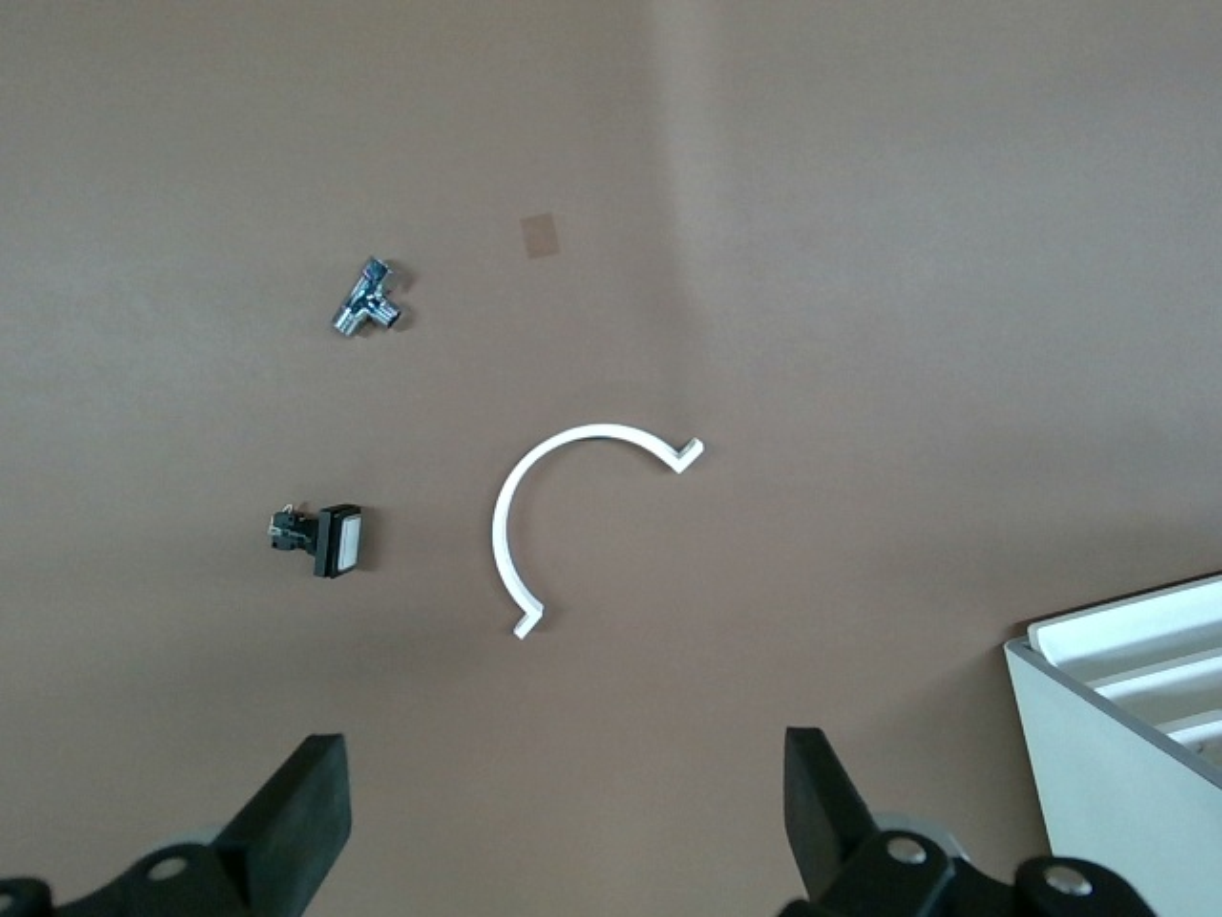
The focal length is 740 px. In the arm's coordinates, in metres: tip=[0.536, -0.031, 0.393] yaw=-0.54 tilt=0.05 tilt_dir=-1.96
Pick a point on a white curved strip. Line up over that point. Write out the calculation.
White curved strip: at (596, 430)
Spot straight below the gripper: (600, 478)
Error right in the picture ≈ -0.001 m
Error up in the picture ≈ 0.037 m
Picture right, in the arm's axes = (cos(yaw), sin(yaw)) = (cos(-0.54), sin(-0.54)) = (0.858, -0.514)
Picture up, in the arm's axes = (-sin(yaw), cos(yaw)) = (0.514, 0.858)
Move = error right * picture right + error up * picture up = -0.001 * (0.858, -0.514) + 0.037 * (0.514, 0.858) = (0.018, 0.032) m
Goal = tip + move = (0.536, -0.031) + (0.018, 0.032) = (0.554, 0.001) m
Distance to move = sqrt(0.018^2 + 0.032^2) = 0.037 m
Lined up before moving (within 0.02 m)? 0.037 >= 0.02, so no
